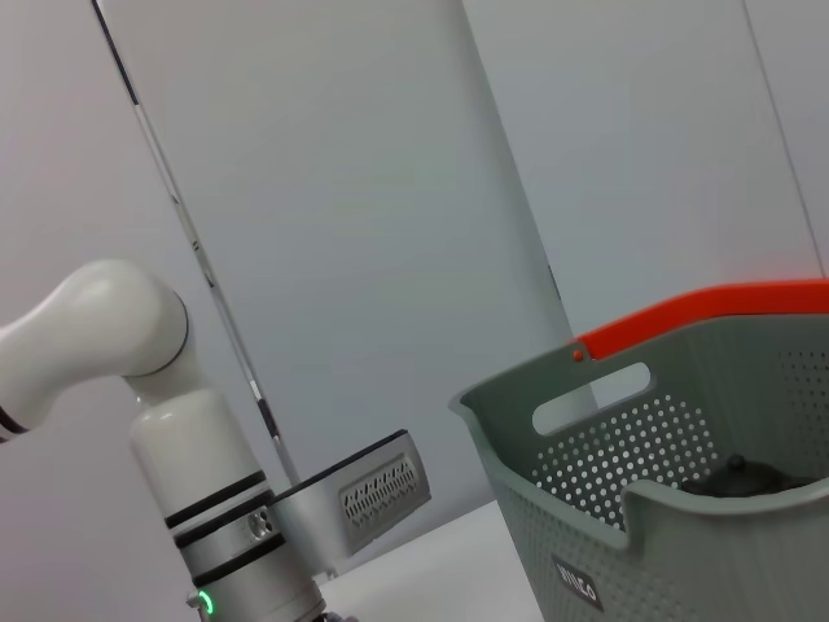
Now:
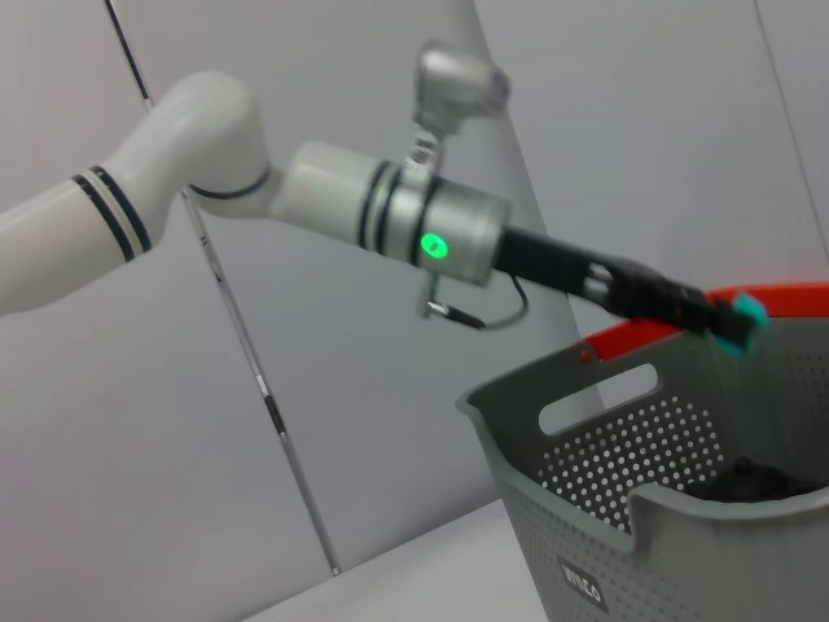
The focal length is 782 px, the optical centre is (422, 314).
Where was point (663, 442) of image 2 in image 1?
[657, 441]
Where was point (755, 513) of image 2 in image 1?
[750, 508]
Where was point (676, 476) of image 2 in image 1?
[671, 474]
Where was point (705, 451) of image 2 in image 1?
[699, 449]
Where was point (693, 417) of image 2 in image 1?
[686, 416]
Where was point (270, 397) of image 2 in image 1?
[263, 400]
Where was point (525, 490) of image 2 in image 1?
[519, 490]
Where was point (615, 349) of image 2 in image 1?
[608, 348]
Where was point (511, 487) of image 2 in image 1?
[505, 488]
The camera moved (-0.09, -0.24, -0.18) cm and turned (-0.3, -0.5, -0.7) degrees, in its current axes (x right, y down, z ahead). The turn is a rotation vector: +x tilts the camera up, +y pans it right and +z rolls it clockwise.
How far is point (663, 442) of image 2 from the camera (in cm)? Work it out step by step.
Match in image 1: (657, 441)
Lens distortion: small
With the camera's turn undone = (657, 441) rotated by (0.3, 0.5, 0.7) degrees = (663, 440)
Parallax in y = 440 - 442 = -2 px, too small to triangulate
Estimated depth ~ 66.1 cm
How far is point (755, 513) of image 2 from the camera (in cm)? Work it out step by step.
Match in image 1: (750, 508)
Lens distortion: small
With the camera's turn undone = (750, 508) rotated by (0.3, 0.5, 0.7) degrees = (755, 508)
Parallax in y = 508 - 513 = -5 px, too small to triangulate
Estimated depth ~ 29.2 cm
